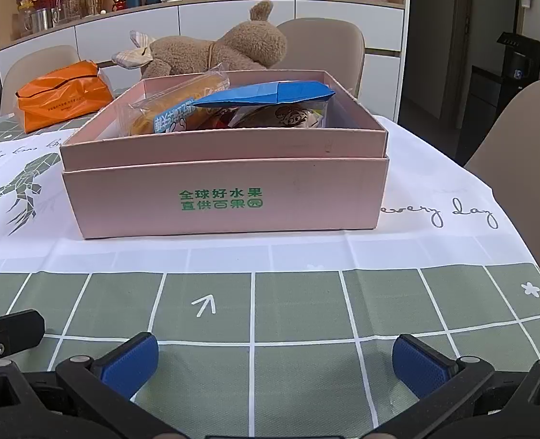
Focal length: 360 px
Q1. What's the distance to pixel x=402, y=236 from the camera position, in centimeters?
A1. 22.3 cm

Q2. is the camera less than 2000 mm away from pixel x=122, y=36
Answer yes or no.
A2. yes

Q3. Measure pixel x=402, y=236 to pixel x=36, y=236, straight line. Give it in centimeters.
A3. 26.3 cm

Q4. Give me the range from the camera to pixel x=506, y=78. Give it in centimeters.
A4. 162.7 cm

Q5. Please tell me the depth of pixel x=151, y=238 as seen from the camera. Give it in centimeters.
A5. 22.2 cm

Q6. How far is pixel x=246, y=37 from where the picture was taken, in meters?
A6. 0.471 m

